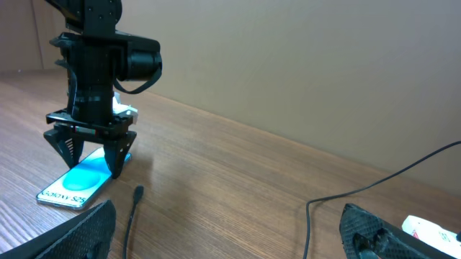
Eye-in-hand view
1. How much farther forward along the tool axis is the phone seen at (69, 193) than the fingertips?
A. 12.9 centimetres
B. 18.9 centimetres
B
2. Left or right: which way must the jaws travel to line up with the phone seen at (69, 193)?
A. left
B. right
A
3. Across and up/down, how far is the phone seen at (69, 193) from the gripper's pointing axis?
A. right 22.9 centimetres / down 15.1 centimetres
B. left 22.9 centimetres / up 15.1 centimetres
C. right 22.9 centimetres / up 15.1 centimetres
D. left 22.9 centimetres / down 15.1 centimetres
D
